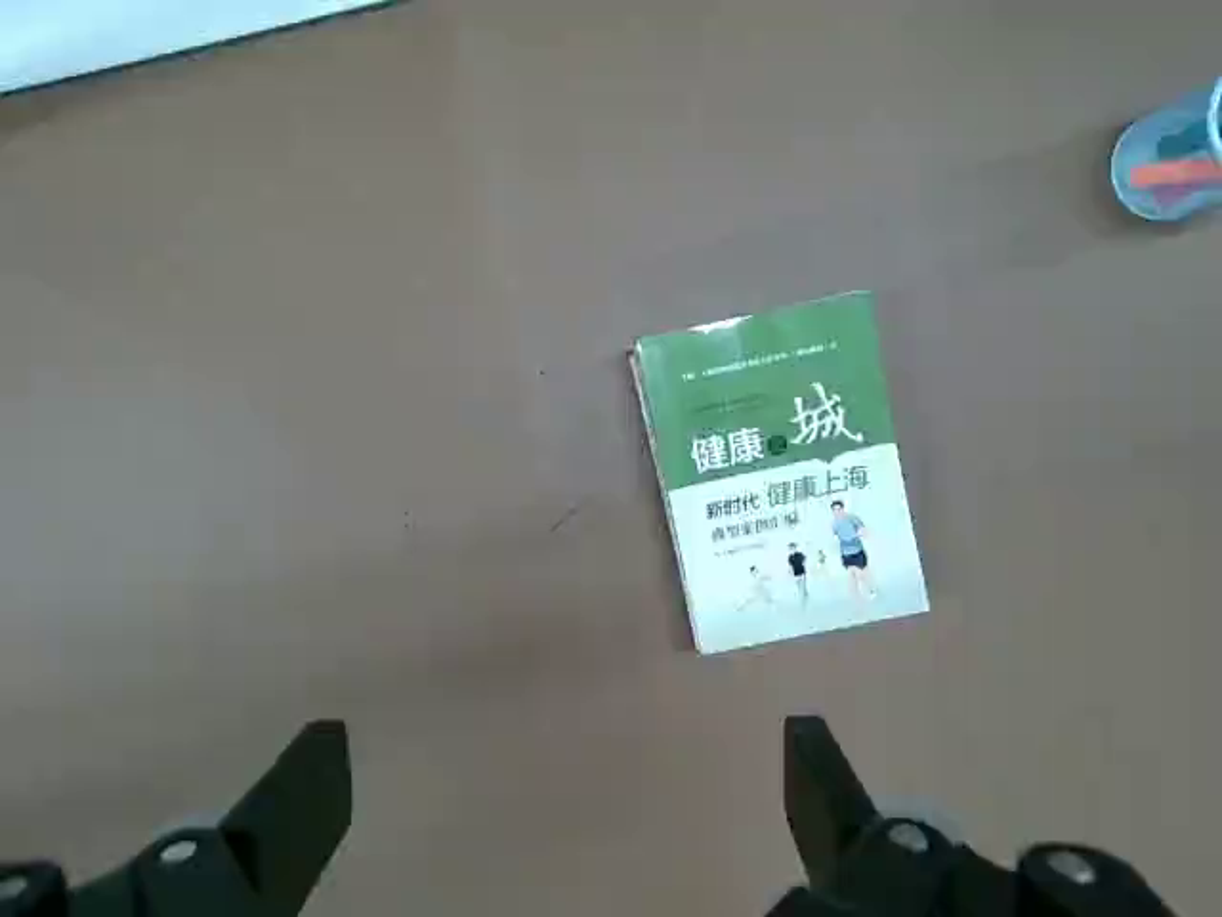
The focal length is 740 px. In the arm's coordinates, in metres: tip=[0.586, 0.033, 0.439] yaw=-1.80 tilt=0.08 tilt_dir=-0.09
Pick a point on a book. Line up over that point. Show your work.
Book: at (766, 409)
Where the gripper would land: (611, 509)
Gap right in the image ≈ 0.115 m
Gap up in the image ≈ 0.076 m
Image right, in the arm's axes = (cos(yaw), sin(yaw)) = (cos(-1.80), sin(-1.80)) = (-0.227, -0.974)
Image up, in the arm's axes = (-sin(yaw), cos(yaw)) = (0.974, -0.227)
Move = gap right × image right + gap up × image up = 0.115 × (-0.227, -0.974) + 0.076 × (0.974, -0.227) = (0.048, -0.129) m
Goal = tip + move = (0.586, 0.033) + (0.048, -0.129) = (0.634, -0.096) m
Distance to move = √(0.048² + (-0.129)²) = 0.138 m
Lined up before the move (within 0.02 m)? 0.138 ≥ 0.02, so no
